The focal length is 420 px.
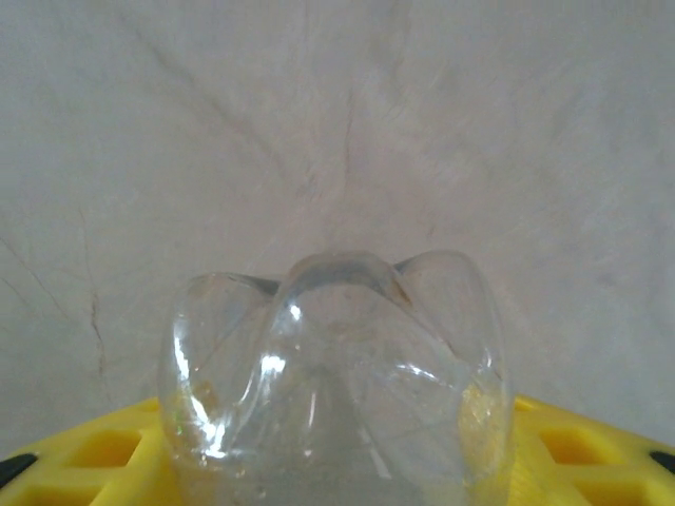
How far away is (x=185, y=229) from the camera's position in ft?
0.467

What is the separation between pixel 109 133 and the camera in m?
0.142

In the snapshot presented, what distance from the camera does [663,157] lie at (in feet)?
0.685

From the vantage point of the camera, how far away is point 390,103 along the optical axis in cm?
17.3

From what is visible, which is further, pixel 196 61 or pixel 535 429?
pixel 196 61

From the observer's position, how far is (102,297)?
0.432ft

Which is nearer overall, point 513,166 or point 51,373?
point 51,373

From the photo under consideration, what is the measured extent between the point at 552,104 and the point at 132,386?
21.3 centimetres

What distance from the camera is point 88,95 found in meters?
0.143

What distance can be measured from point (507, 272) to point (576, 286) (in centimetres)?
3.5

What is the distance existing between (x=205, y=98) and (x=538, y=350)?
0.164 m

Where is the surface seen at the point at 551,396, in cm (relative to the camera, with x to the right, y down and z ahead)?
(8.8, 5.7, 16.5)

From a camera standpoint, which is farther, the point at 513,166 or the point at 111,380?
the point at 513,166

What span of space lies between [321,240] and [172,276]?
0.053 m

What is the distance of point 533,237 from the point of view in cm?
17.8

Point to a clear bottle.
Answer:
[332,380]

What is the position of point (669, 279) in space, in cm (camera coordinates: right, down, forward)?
(15.9, 1.2, 19.4)

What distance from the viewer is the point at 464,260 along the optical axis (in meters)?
0.166
